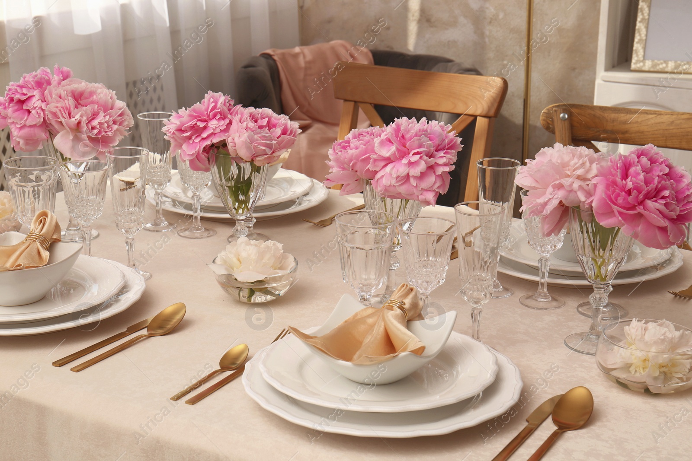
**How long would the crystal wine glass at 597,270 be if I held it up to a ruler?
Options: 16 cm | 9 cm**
16 cm

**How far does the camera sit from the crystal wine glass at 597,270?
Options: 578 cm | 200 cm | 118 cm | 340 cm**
118 cm

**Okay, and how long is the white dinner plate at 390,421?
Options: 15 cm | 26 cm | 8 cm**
26 cm

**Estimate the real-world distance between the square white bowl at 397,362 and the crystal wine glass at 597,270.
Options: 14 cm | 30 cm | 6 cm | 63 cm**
30 cm

